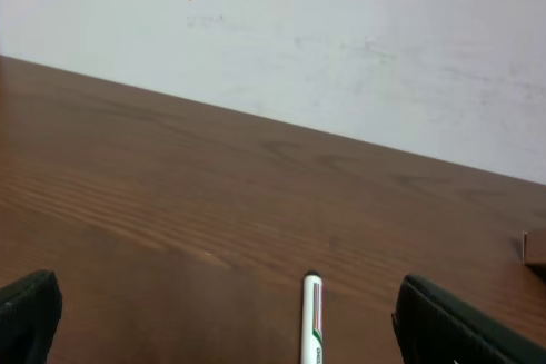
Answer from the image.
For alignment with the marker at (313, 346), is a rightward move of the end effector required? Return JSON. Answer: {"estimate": true}
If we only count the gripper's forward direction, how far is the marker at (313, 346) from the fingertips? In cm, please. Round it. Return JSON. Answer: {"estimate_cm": 10}
